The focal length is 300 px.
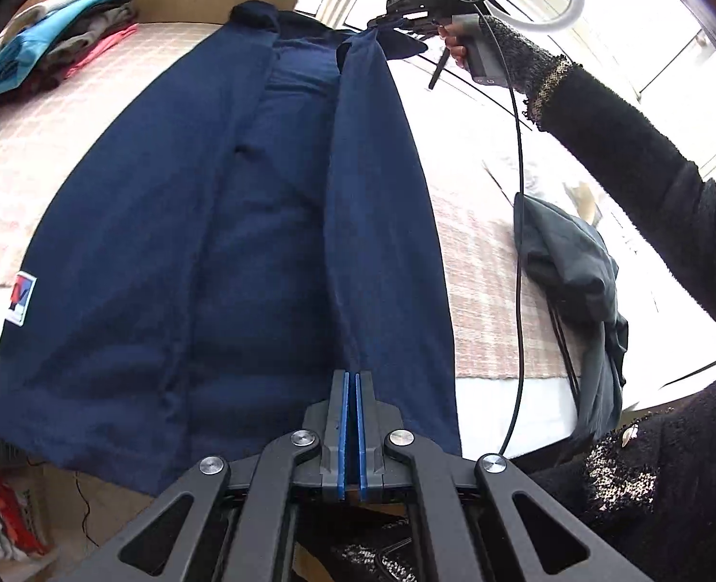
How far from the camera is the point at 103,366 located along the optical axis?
10.0 cm

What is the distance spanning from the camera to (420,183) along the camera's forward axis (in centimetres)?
19.3

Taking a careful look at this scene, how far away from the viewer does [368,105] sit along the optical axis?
209mm

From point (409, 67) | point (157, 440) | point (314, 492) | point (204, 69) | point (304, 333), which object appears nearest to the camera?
point (314, 492)

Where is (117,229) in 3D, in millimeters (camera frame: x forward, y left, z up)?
(126, 138, 37)

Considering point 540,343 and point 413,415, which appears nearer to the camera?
point 413,415

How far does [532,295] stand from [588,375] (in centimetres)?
12.1

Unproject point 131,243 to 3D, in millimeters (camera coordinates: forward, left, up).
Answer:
(128, 126, 28)

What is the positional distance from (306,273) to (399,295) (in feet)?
0.175

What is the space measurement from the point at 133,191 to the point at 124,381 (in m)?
0.115

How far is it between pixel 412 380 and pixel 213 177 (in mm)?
173

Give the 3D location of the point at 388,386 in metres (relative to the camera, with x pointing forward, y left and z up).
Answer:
(0.135, -0.014, -0.045)

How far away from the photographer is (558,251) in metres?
0.264

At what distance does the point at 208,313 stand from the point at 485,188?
1.094ft

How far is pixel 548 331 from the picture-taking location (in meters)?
0.259

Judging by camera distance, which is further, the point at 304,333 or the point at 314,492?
the point at 304,333

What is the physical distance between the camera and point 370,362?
0.441 feet

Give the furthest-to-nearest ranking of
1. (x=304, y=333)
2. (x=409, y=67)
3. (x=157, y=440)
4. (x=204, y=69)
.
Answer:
(x=409, y=67)
(x=204, y=69)
(x=304, y=333)
(x=157, y=440)

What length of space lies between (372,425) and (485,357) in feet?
0.512

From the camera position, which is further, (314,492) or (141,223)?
(141,223)

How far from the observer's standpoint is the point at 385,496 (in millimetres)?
61

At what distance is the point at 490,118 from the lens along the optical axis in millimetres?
557

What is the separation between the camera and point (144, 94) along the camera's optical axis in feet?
0.546
